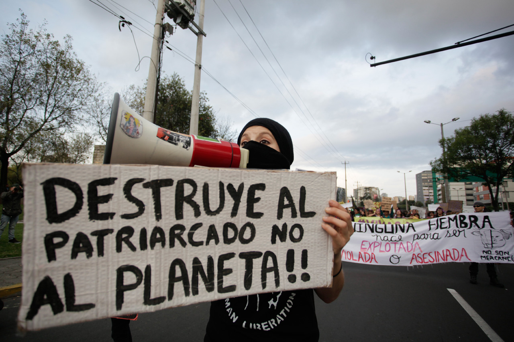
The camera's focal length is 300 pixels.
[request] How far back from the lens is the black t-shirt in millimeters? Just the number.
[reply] 1052
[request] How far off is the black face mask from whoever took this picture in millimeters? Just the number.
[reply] 1178
